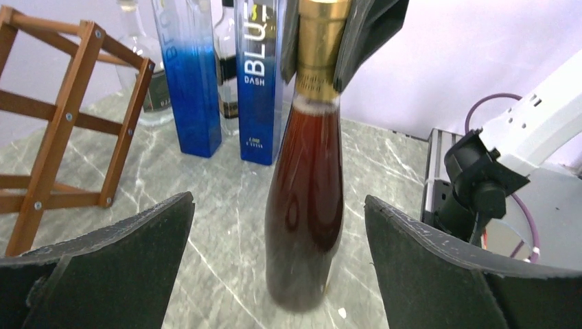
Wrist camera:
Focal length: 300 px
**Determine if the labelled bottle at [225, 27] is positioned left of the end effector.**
yes

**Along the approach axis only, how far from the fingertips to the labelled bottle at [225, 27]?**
0.390 metres

